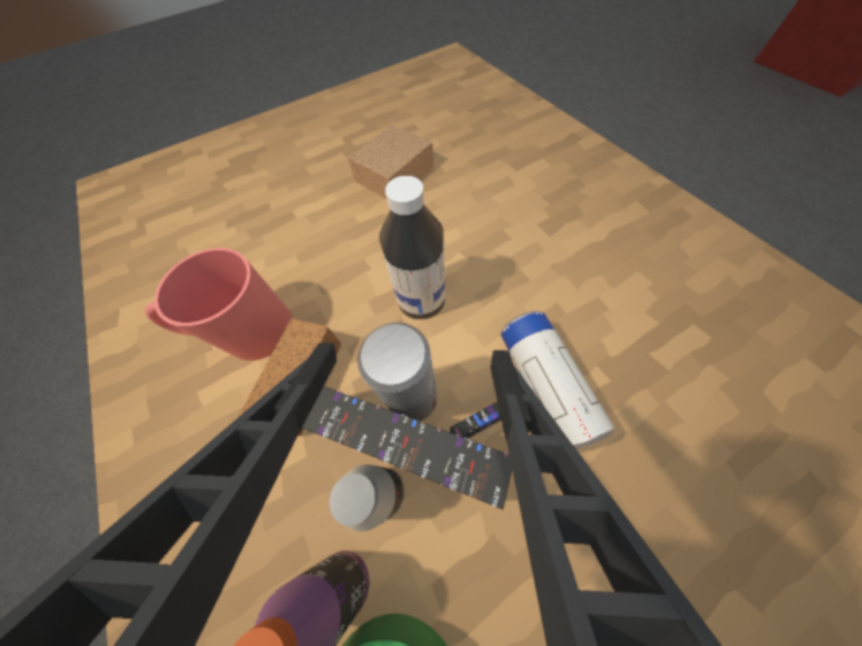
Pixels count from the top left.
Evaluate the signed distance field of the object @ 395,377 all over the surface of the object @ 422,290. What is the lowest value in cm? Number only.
7.0

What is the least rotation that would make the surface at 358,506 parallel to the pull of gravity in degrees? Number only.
90

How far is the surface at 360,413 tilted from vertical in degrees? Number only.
90

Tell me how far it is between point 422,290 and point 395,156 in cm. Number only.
25.9

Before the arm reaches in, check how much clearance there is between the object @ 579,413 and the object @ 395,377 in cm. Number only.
8.6

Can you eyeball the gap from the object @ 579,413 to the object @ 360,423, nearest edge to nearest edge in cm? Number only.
5.4

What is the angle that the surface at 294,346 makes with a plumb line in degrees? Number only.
90

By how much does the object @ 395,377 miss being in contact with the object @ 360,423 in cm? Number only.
0.5

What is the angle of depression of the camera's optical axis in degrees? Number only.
63

